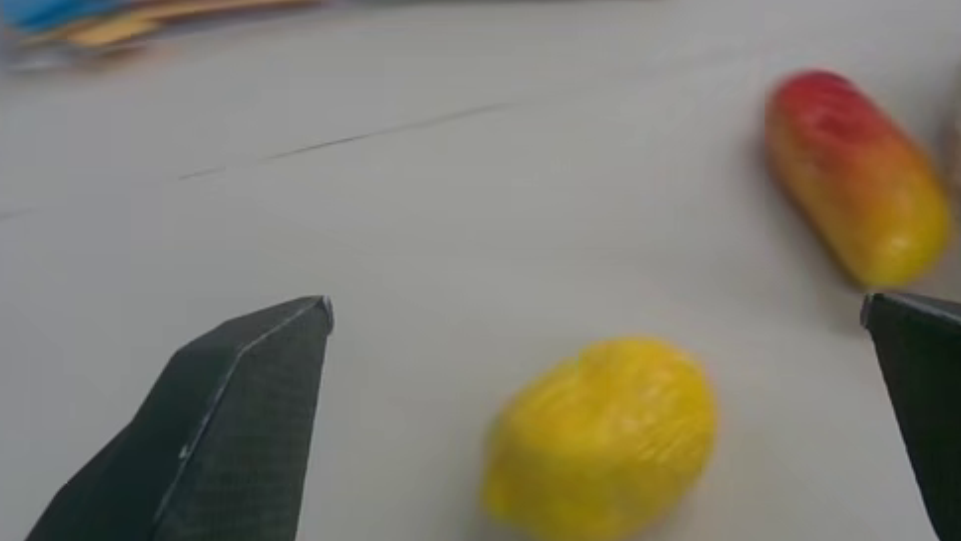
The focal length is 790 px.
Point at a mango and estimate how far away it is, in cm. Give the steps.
Pixel: (853, 171)
Opposite edges: (805, 213), (909, 136)
Size in pixels = √((909 - 805)² + (213 - 136)²) = 129 px
True size ≈ 4.7 cm
Distance = focal length · true size / size in pixels = 790 · 4.7 / 129 = 28.8 cm
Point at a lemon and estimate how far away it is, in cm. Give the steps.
Pixel: (601, 444)
Opposite edges: (495, 516), (704, 377)
Size in pixels = √((704 - 495)² + (516 - 377)²) = 251 px
True size ≈ 7.0 cm
Distance = focal length · true size / size in pixels = 790 · 7.0 / 251 = 22.0 cm
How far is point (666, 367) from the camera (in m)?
0.219
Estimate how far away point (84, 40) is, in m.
0.428
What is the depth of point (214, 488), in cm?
6.4
